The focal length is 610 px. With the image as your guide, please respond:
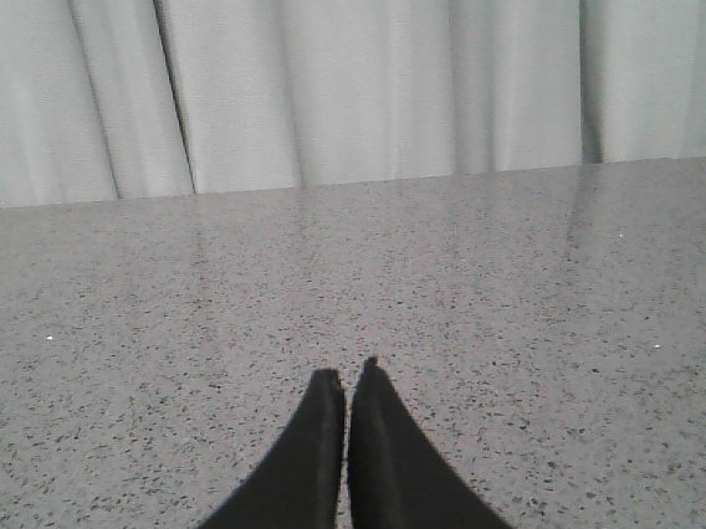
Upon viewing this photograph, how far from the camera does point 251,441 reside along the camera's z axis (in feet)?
0.85

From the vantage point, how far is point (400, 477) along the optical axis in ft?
0.26

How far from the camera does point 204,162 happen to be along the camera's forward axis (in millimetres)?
586

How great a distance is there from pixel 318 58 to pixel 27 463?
43.8cm

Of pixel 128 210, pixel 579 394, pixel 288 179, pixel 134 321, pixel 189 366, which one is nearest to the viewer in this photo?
pixel 579 394

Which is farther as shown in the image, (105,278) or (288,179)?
(288,179)

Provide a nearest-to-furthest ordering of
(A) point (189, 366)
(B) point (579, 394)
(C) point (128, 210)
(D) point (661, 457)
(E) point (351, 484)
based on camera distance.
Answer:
(E) point (351, 484), (D) point (661, 457), (B) point (579, 394), (A) point (189, 366), (C) point (128, 210)

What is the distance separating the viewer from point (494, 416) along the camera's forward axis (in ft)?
0.87

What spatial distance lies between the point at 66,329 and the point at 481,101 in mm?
433

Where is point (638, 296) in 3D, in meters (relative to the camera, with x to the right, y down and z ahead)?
(0.166, 0.018, 0.362)

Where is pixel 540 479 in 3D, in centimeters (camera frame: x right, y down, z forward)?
(6.9, 7.9, 23.1)

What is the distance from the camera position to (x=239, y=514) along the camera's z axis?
0.07m

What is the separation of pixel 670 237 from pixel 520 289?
0.474 feet

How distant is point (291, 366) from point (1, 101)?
42.7 cm

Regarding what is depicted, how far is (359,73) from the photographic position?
576mm

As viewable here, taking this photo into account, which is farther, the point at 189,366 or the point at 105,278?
the point at 105,278

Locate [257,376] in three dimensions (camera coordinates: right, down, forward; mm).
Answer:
(-46, 55, 302)

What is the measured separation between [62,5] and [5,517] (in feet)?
1.49

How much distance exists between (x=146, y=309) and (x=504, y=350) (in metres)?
0.21

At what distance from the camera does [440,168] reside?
614 millimetres

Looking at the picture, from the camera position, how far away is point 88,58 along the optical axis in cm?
55.1

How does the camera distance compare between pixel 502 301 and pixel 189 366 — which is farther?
pixel 502 301

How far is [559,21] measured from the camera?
572 mm
